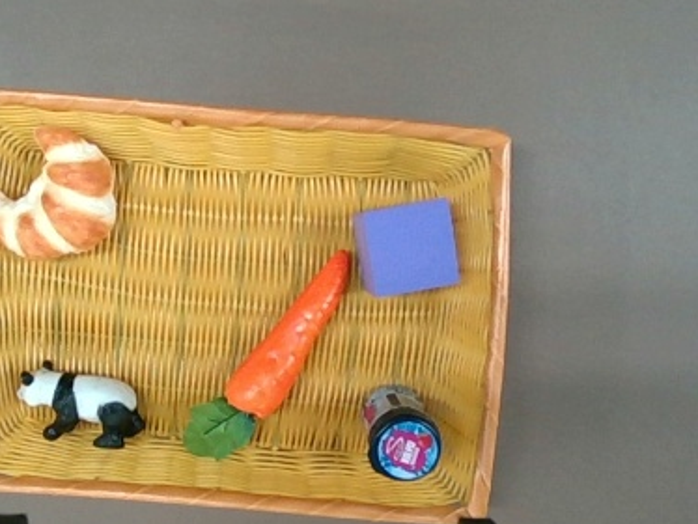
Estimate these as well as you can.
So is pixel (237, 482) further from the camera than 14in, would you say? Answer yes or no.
Yes.
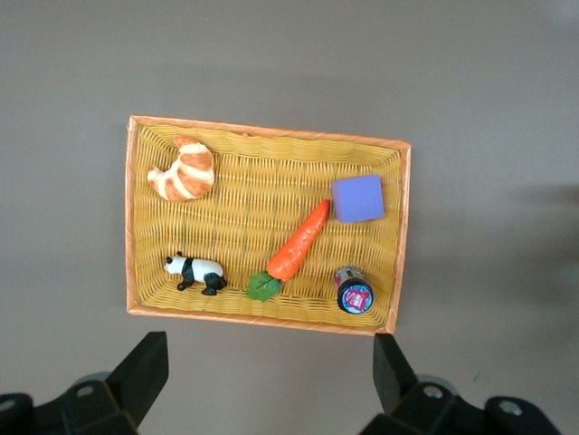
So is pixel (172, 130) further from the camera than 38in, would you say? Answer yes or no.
No.
